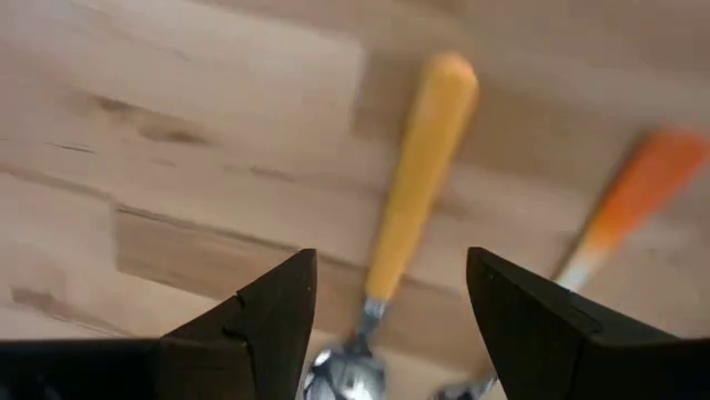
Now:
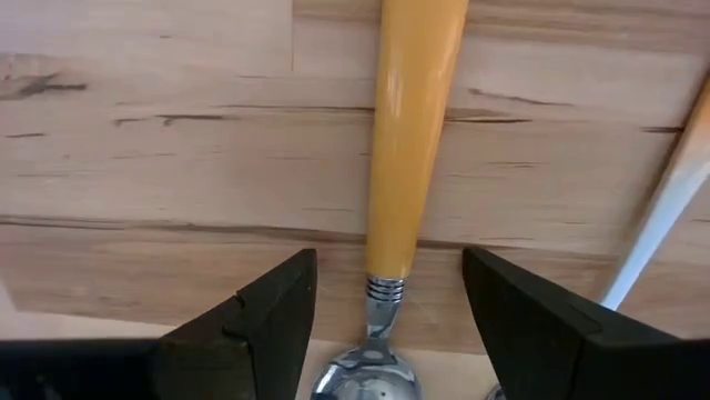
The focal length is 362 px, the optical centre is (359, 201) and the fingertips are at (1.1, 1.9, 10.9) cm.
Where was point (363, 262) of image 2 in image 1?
[362, 284]
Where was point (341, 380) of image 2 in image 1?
[332, 361]
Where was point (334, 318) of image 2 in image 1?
[333, 317]
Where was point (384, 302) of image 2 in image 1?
[371, 313]
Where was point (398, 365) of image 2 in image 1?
[373, 359]
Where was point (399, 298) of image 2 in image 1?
[383, 312]
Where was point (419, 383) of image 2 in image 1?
[385, 375]
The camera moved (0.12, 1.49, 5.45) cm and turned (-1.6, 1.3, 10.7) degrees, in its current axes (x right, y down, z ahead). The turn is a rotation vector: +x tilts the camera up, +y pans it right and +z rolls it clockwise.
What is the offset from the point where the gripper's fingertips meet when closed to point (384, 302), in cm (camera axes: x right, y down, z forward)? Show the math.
Match in image 1: (371, 313)
Lens distortion: small
With the camera's turn undone = (371, 313) rotated by (1.6, -1.3, -10.7) degrees = (382, 299)
Disparity in y = 299 - 302 = -3 px, too small to triangulate
Depth by eye: about 11.1 cm
Right of the camera = (x - centre x) * depth / focal length = (384 - 359) * 11.1 / 362 = 0.8 cm
Down from the camera = (y - centre y) * depth / focal length = (302 - 201) * 11.1 / 362 = 3.1 cm
Offset = (right, down, depth) - fingertips = (0.8, 3.1, 11.1) - (1.1, 1.9, 10.9) = (-0.3, 1.2, 0.2) cm
If I closed now, would that point be between the fingertips? maybe
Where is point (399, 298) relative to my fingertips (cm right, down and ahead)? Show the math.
Match in image 1: (383, 312)
Lens distortion: small
With the camera's turn undone = (383, 312) rotated by (1.6, -1.3, -10.7) degrees = (394, 295)
Disparity in x = 394 - 399 = -5 px, too small to triangulate
Depth by eye: about 11.2 cm
Right of the camera = (x - centre x) * depth / focal length = (399 - 359) * 11.2 / 362 = 1.2 cm
Down from the camera = (y - centre y) * depth / focal length = (298 - 201) * 11.2 / 362 = 3.0 cm
Offset = (right, down, depth) - fingertips = (1.2, 3.0, 11.2) - (1.1, 1.9, 10.9) = (0.1, 1.1, 0.3) cm
If I closed now, would that point be between the fingertips? maybe
